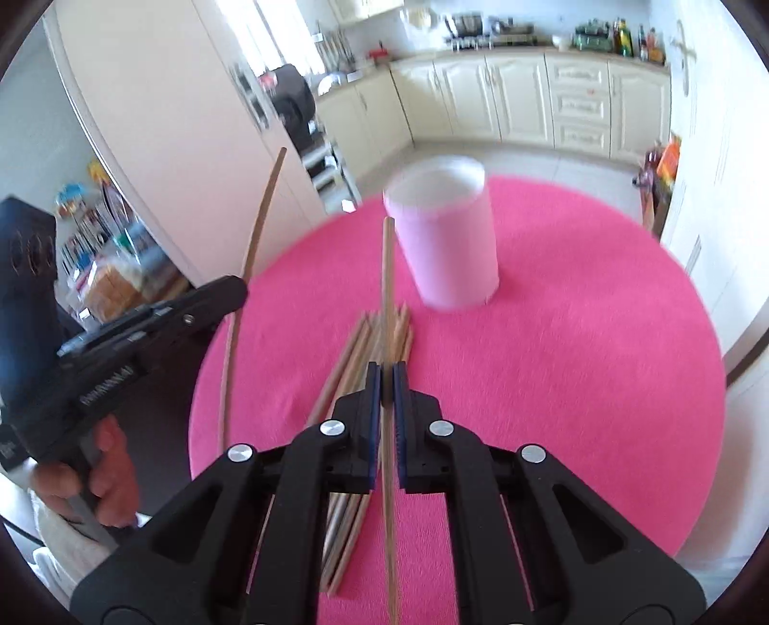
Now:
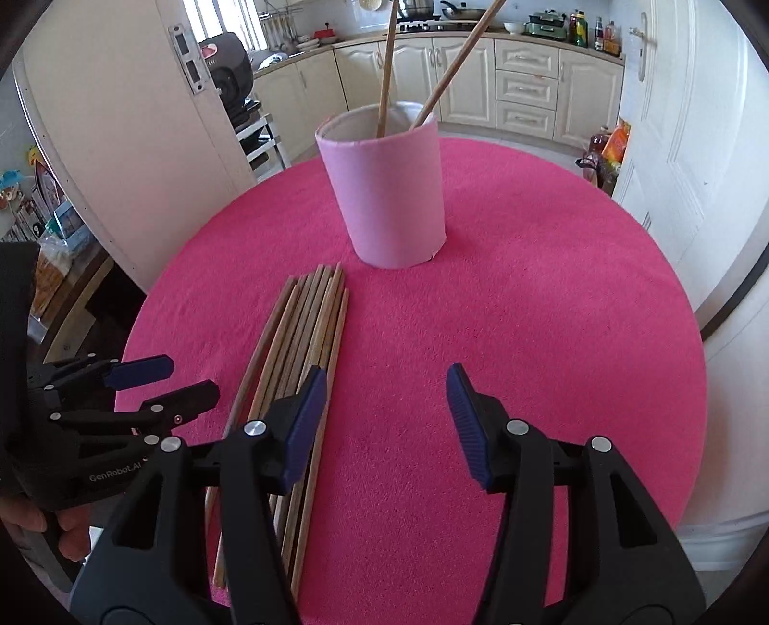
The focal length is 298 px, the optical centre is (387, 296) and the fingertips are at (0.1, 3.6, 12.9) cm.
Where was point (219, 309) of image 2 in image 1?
[296, 338]
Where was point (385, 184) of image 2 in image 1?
[444, 243]
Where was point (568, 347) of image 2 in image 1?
[598, 386]
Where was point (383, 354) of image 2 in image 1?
[440, 389]
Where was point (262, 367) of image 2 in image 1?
[335, 391]
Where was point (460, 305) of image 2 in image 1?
[507, 346]
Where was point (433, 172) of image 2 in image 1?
[486, 229]
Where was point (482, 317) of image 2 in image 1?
[525, 358]
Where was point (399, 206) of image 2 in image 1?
[456, 261]
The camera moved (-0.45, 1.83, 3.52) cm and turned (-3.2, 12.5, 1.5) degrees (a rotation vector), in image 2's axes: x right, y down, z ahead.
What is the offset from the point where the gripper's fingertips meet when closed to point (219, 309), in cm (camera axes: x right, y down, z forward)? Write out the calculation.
Match in image 1: (296, 338)
Lens distortion: noticeable, but triangulation still works here
Without the rotation = (296, 338) rotated by (3.2, -12.5, -1.5) degrees = (221, 328)
Disparity in y = 328 - 309 = 19 px
Pixels from centre = 328 - 296 = 32 px
Depth = (focal length × move down - pixels from centre × move ahead) / disparity = (298 × 1.83 - 32 × 3.52) / 19 = (545.34 - 112.64) / 19 = 432.7 / 19 = 22.8 cm
Right of the camera ≈ -14.6 cm
Down from the camera ≈ 1.2 cm
Offset = (right, down, depth) - fingertips = (-14.6, 1.2, 22.8) - (0.1, 3.6, 12.9) = (-14.7, -2.4, 9.9) cm
If I closed now, would that point be between the fingertips? no
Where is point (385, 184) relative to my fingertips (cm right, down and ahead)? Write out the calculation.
Match in image 1: (444, 243)
Lens distortion: too large to triangulate
Estimated depth ≈ 17.1 cm
Right of the camera ≈ -0.1 cm
Down from the camera ≈ -6.8 cm
Offset = (right, down, depth) - fingertips = (-0.1, -6.8, 17.1) - (0.1, 3.6, 12.9) = (-0.2, -10.4, 4.2) cm
If I closed now, would that point be between the fingertips? no
